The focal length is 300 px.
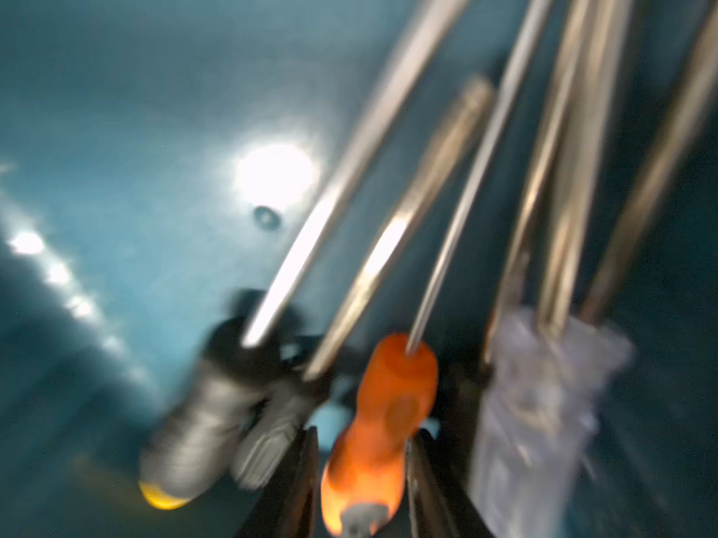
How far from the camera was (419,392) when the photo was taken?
3.43 inches

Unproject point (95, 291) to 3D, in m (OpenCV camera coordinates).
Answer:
(-0.079, 0.006, 0.092)

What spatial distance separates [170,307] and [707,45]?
137 mm

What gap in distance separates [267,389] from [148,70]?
8.2cm

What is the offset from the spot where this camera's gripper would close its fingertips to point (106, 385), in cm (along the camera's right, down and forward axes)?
(-9.2, -1.3, 1.4)

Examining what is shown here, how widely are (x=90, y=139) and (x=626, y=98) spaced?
0.12 m

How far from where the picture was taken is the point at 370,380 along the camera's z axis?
0.09m

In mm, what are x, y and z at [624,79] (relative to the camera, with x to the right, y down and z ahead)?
(52, -34, 58)

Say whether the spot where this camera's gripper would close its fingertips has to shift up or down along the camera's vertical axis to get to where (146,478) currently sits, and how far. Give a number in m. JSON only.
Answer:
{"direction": "down", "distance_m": 0.020}

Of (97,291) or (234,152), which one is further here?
(97,291)

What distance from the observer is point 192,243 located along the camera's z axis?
8.3 centimetres

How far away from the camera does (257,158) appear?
0.07 meters

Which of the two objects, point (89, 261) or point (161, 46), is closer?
point (161, 46)

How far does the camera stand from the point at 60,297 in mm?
90

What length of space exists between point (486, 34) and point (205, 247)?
0.08 metres

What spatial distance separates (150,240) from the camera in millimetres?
83

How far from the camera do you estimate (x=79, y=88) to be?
67 mm

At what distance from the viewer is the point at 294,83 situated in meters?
0.06

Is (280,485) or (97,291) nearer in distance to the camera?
(280,485)

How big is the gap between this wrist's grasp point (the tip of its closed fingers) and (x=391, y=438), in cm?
1.1

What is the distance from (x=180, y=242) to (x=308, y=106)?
4.9 centimetres

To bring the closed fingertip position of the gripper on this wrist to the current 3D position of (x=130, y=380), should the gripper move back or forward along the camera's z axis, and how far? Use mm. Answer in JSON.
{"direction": "forward", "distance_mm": 19}

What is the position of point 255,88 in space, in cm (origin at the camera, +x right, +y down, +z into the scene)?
(-2.2, -3.5, 6.4)

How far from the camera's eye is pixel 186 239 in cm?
8.2
